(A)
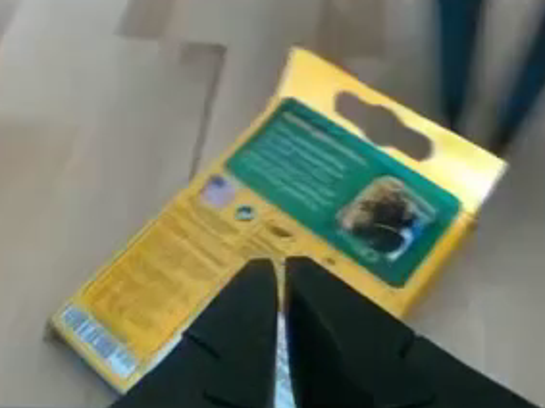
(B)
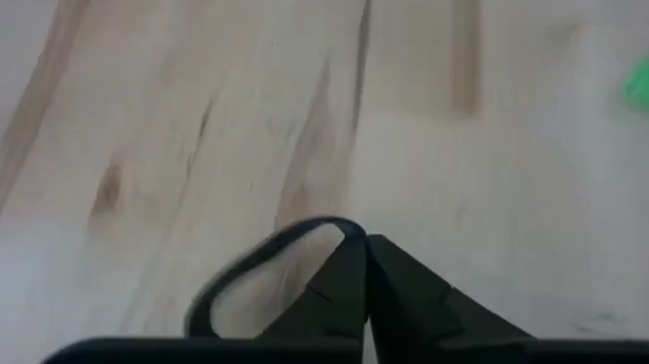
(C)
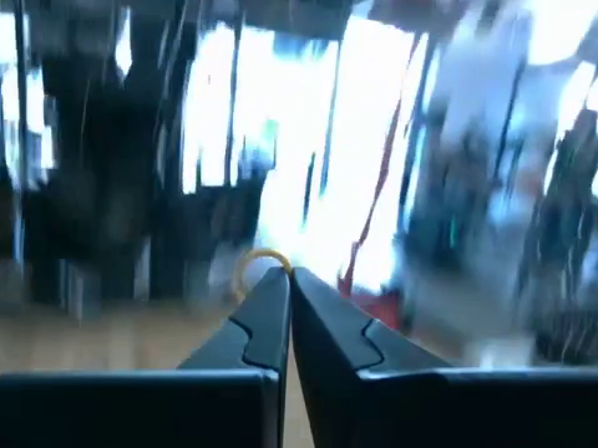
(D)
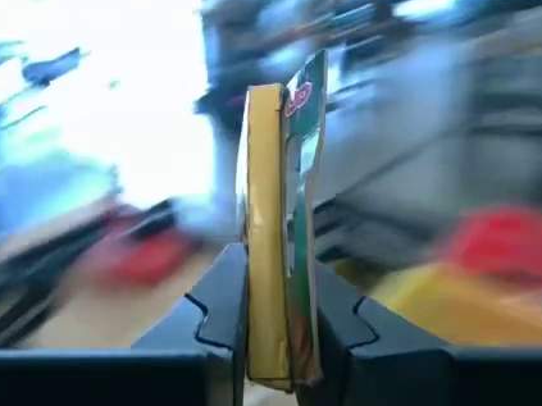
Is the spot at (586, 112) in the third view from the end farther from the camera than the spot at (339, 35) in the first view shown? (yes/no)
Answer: No.
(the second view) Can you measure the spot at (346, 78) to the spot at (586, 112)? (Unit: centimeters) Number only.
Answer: 8.7
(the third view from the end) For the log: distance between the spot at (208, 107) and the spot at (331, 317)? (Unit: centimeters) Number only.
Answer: 11.2
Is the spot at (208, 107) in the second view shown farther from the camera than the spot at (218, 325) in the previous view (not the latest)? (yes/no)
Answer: No.
